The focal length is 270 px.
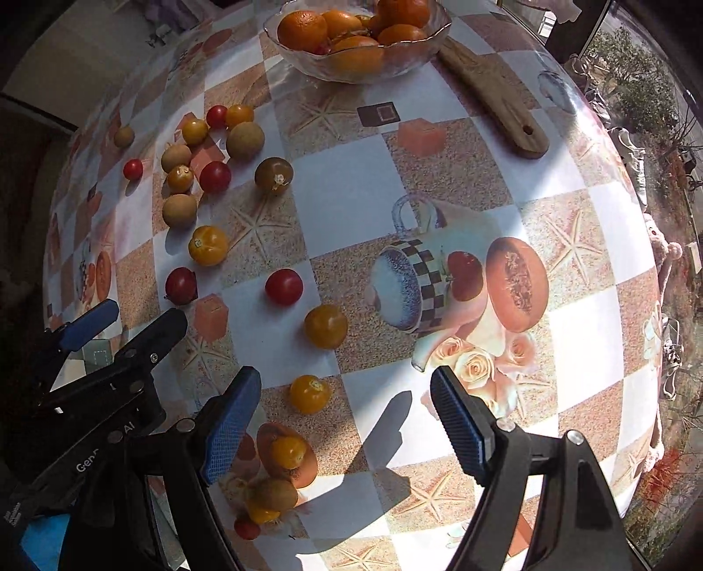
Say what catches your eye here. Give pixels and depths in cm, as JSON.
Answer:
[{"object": "yellow tomato", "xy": [309, 394], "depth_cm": 13.2}, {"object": "wooden board", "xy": [497, 100], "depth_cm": 12.0}]

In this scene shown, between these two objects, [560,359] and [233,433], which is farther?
[560,359]

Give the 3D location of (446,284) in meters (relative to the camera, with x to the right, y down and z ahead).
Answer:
(0.054, -0.008, 0.136)

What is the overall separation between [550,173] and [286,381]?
0.213 meters

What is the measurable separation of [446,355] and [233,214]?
155 mm

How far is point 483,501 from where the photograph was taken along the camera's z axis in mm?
44

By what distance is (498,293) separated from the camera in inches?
5.12

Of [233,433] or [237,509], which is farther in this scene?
[237,509]

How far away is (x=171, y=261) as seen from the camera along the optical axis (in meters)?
0.171

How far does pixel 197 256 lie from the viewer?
14.1cm

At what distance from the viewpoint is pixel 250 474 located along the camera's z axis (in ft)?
0.515

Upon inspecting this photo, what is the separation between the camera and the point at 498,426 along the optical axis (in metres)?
0.069

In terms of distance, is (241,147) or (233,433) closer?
(233,433)

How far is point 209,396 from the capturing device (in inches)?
6.38

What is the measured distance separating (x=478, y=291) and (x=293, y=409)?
0.411 feet

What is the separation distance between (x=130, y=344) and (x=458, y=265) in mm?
174

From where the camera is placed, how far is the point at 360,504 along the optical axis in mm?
142

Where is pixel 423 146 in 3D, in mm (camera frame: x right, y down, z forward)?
(48, -93, 139)
